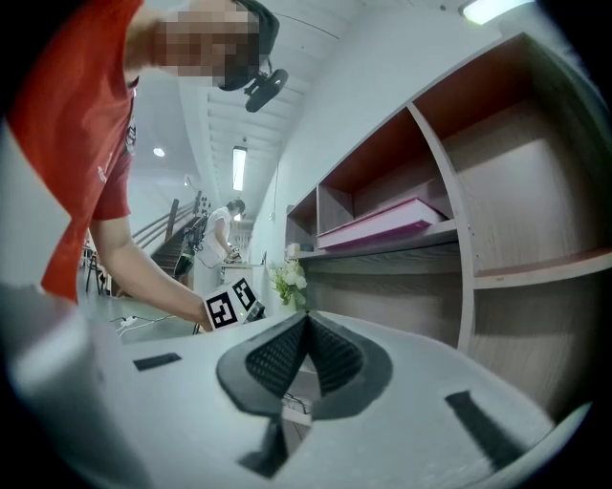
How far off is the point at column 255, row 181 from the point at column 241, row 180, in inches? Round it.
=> 23 inches.
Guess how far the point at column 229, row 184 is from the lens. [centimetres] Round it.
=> 297 centimetres.
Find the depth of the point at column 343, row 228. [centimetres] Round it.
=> 27 centimetres.
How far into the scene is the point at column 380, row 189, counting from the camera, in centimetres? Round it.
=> 36 centimetres.
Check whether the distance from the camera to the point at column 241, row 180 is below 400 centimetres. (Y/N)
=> Y.
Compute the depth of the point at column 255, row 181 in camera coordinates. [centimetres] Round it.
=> 292 centimetres.
